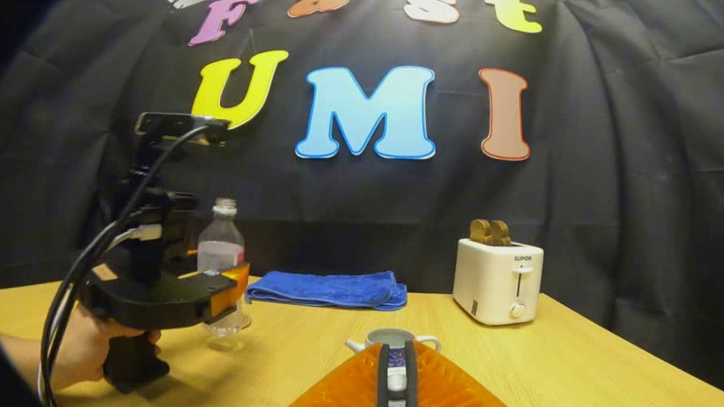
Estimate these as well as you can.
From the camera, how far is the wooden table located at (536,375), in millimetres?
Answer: Around 247 millimetres.
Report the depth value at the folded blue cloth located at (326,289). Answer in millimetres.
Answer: Around 558 millimetres.
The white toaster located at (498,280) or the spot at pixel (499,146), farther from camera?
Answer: The spot at pixel (499,146).
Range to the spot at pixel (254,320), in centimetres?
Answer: Around 42.3 centimetres.
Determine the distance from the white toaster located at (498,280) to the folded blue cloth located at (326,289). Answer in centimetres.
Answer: Around 33.1 centimetres.
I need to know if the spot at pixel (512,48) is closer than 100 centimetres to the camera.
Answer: Yes.
